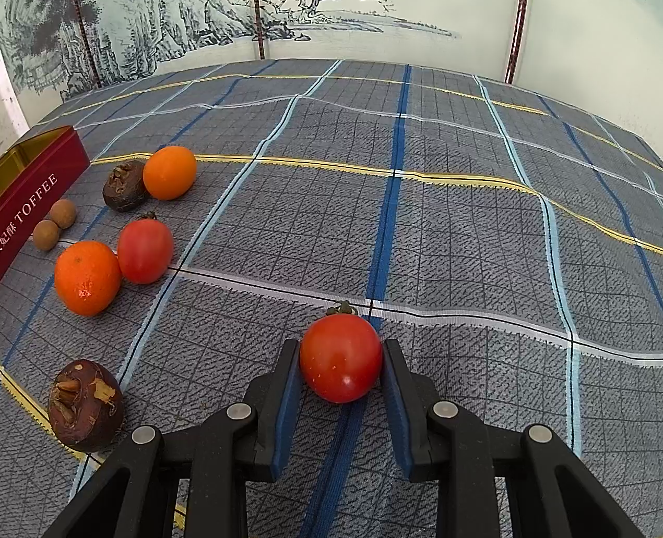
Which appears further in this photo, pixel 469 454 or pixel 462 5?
pixel 462 5

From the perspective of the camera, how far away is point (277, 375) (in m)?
0.10

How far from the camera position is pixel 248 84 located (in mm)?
351

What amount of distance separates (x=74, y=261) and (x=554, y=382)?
0.24m

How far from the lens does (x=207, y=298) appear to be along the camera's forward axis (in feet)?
0.49

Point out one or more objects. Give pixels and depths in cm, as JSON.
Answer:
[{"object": "small orange fruit", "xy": [170, 173], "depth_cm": 18.3}, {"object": "mandarin", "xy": [87, 277], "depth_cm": 12.5}, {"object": "red tomato", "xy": [341, 361], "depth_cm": 9.9}]

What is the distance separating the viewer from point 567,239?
16.2 centimetres

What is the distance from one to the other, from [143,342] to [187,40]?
702mm

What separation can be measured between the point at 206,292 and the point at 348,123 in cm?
19.0

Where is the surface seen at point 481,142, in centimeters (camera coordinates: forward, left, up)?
(24.3, -13.0, 11.2)

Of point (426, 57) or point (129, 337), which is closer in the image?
point (129, 337)

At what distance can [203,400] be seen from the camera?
11.7 centimetres

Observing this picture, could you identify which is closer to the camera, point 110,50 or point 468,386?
point 468,386

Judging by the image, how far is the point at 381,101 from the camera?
296 millimetres

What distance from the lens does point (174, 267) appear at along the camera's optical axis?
6.39 inches

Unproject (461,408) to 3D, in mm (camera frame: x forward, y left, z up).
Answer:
(76, -35, -38)

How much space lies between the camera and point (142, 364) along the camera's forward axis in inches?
4.97

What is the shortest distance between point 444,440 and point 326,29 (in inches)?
25.46
